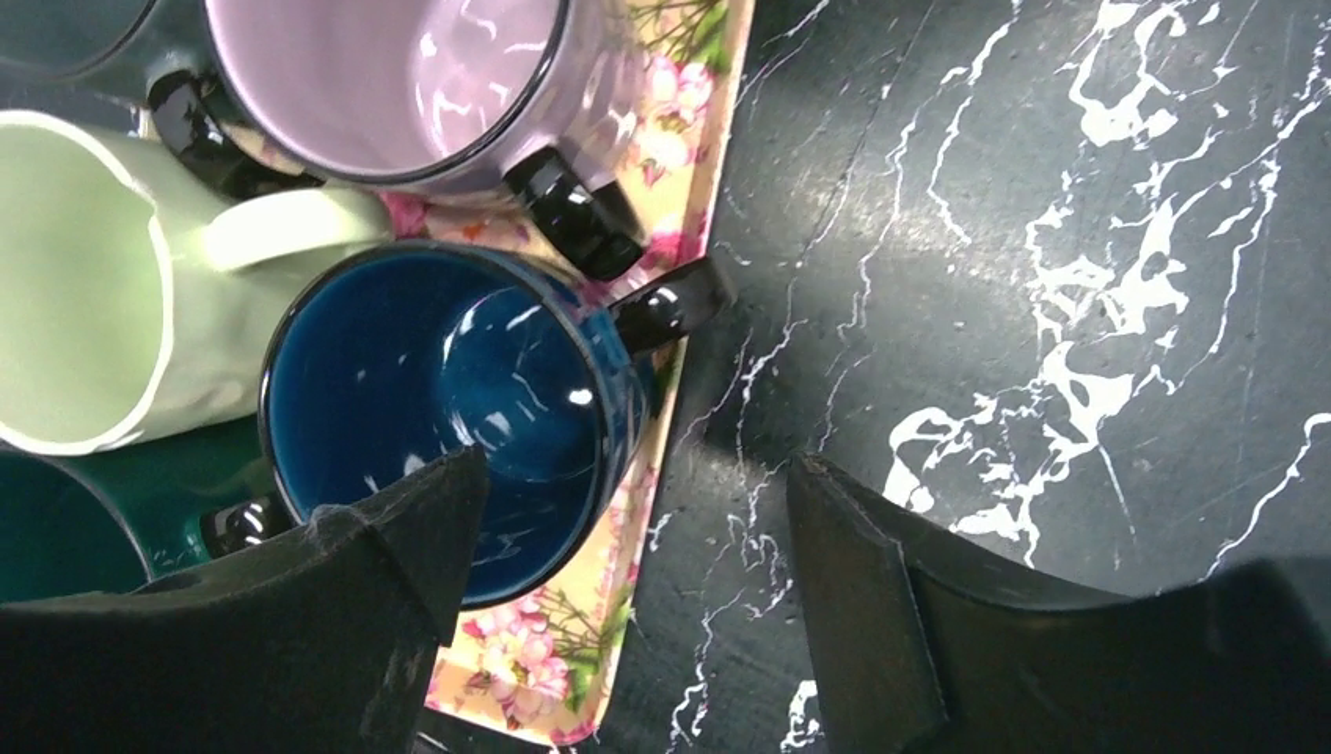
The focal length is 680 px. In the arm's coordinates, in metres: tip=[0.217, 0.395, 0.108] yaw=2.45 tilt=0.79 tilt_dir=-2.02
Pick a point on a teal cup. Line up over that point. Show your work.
Teal cup: pixel (126, 514)
Going straight down, the gripper lands at: (702, 405)
Offset right in the image ≈ -0.143 m
Offset up in the image ≈ -0.021 m
Image right, in the arm's axes = (cos(yaw), sin(yaw)) = (cos(2.45), sin(2.45)) = (-0.770, 0.638)
Image up, in the arm's axes = (-sin(yaw), cos(yaw)) = (-0.638, -0.770)
Move = offset right × image right + offset up × image up = -0.143 × (-0.770, 0.638) + (-0.021) × (-0.638, -0.770) = (0.124, -0.075) m
Target = tip + move = (0.217, 0.395) + (0.124, -0.075) = (0.341, 0.320) m
Distance to move = √(0.124² + (-0.075)²) = 0.145 m
Lined up already (within 0.02 m)? 0.145 ≥ 0.02, so no
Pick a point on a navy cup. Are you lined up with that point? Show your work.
Navy cup: pixel (446, 349)
Going straight down, the gripper lands at: (702, 405)
Offset right in the image ≈ -0.073 m
Offset up in the image ≈ 0.021 m
Image right, in the arm's axes = (cos(yaw), sin(yaw)) = (cos(2.45), sin(2.45)) = (-0.770, 0.638)
Image up, in the arm's axes = (-sin(yaw), cos(yaw)) = (-0.638, -0.770)
Move = offset right × image right + offset up × image up = -0.073 × (-0.770, 0.638) + 0.021 × (-0.638, -0.770) = (0.043, -0.063) m
Target = tip + move = (0.217, 0.395) + (0.043, -0.063) = (0.260, 0.332) m
Distance to move = √(0.043² + (-0.063)²) = 0.076 m
Lined up (within 0.02 m)? 0.076 ≥ 0.02, so no
